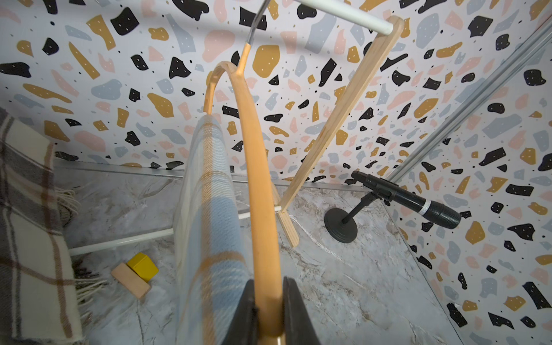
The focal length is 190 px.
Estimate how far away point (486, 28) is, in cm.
43.6
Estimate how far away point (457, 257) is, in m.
0.590
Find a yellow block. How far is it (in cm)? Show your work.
Location: (140, 262)
Opposite edges: (133, 256), (153, 276)
Span in the image = √((153 − 133)² + (276 − 256)²) = 28 px
Actual span ≈ 5.4 cm
Depth = focal length × actual span ÷ span in the image = 190 × 5.4 ÷ 28 = 36.6 cm
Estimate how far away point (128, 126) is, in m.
0.456
